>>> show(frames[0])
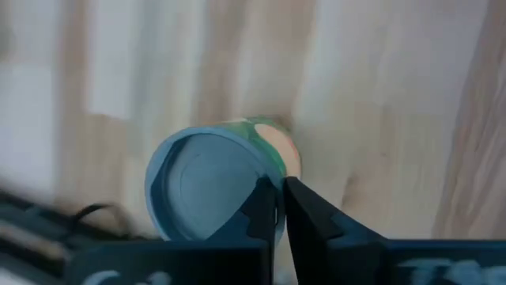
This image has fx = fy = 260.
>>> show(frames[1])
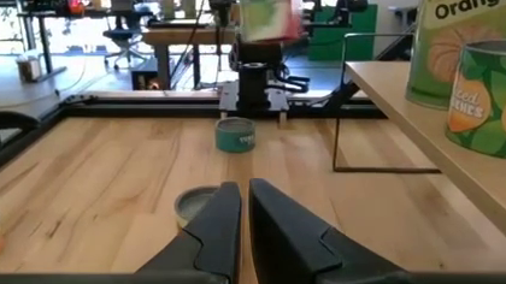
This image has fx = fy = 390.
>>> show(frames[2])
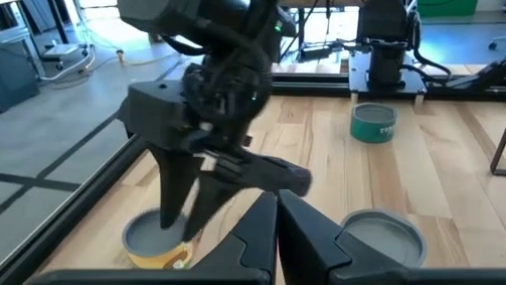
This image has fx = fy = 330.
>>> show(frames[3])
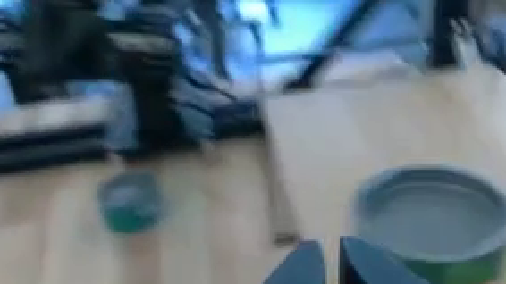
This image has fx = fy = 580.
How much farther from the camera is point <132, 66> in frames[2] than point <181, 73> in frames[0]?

335.6 centimetres

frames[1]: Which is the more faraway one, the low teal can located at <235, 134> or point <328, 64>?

point <328, 64>

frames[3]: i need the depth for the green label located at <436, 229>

around 22.2 centimetres

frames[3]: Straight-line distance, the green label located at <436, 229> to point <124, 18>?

around 37.3 centimetres

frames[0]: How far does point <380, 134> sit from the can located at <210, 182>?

around 12.8 centimetres

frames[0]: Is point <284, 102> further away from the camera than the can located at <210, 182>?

yes

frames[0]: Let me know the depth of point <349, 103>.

around 18.2 centimetres

